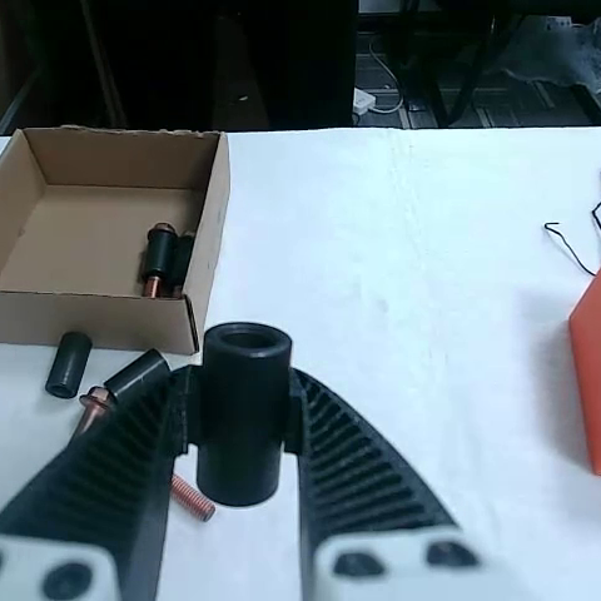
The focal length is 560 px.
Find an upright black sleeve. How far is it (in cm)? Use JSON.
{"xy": [244, 438], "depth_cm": 13.4}
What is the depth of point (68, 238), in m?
0.398
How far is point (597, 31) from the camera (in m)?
1.705
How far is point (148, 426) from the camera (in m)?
0.114
